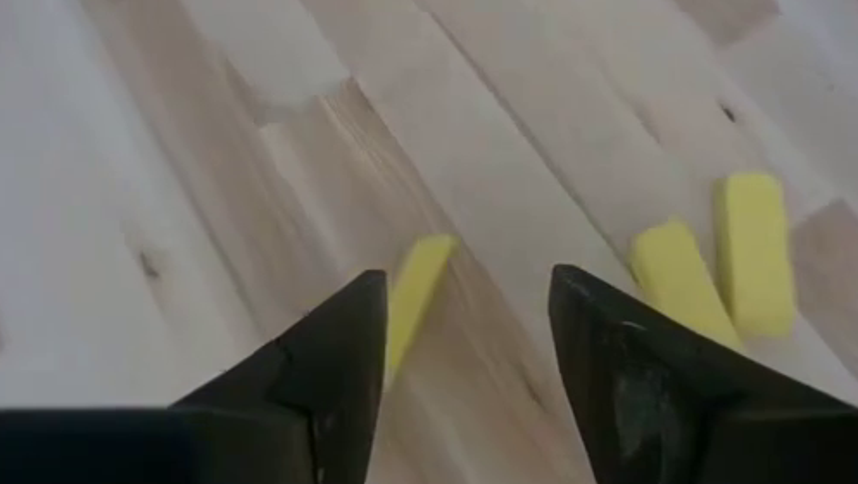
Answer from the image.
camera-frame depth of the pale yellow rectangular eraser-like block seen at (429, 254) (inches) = 8
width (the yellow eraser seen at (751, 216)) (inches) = 1
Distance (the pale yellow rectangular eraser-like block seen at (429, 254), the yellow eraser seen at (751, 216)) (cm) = 12
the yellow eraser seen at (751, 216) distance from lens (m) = 0.20
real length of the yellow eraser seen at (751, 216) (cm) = 6
